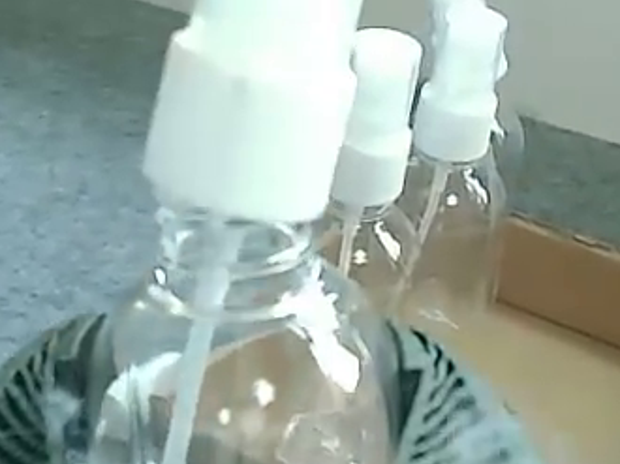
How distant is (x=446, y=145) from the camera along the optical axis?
0.245 m

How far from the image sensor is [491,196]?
0.883 ft

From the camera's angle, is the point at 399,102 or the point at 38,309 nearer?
the point at 399,102

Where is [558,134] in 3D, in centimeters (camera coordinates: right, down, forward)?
(13.8, -5.5, 47.5)

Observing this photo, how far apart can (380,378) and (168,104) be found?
0.140ft

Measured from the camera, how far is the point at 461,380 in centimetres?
10.6

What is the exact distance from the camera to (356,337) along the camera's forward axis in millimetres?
107

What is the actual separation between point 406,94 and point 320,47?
117mm

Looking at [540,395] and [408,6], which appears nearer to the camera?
[540,395]

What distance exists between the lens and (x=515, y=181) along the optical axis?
433mm

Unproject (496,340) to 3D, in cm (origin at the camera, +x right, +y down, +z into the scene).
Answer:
(7.2, 4.2, 33.3)

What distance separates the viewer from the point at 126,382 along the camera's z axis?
106mm

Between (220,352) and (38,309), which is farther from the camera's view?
(38,309)

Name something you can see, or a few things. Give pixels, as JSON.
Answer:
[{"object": "clear bottle", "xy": [217, 440]}]

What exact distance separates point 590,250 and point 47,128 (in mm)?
290

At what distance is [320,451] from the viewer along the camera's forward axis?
0.347 ft

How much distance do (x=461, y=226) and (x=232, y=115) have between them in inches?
7.22

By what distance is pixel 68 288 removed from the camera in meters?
0.348
